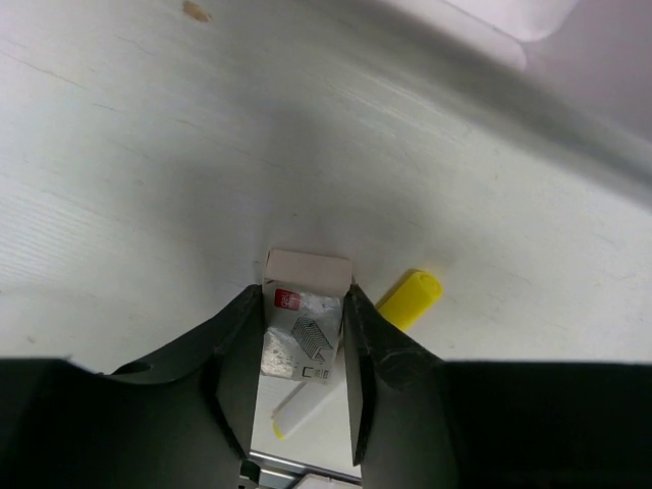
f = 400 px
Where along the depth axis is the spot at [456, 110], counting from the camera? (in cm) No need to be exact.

11

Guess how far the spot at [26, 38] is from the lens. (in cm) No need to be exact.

10

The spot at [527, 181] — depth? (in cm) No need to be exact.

12

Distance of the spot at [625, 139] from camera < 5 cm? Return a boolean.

False

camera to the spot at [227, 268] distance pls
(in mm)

147

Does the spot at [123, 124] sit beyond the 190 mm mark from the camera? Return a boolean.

False

